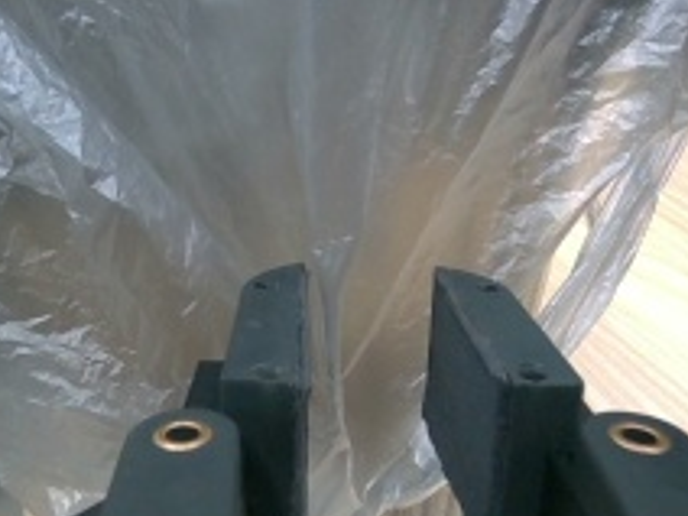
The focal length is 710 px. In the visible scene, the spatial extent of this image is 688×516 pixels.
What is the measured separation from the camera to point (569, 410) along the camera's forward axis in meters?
0.08

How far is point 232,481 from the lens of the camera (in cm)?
6.5

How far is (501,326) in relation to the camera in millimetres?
93

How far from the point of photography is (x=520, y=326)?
9.3 centimetres

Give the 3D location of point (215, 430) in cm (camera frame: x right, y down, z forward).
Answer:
(-1.3, 1.8, 7.2)

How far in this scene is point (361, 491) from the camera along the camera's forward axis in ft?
0.56

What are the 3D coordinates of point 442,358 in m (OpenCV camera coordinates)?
(0.015, 0.016, 0.109)

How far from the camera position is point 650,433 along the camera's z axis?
0.250ft

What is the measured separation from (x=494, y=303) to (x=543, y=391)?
2.4cm

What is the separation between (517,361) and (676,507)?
0.03 metres

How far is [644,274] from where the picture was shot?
16.26 inches

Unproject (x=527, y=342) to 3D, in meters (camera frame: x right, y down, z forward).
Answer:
(0.023, 0.011, 0.089)

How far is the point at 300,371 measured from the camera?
0.08 metres

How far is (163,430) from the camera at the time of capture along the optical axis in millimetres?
72
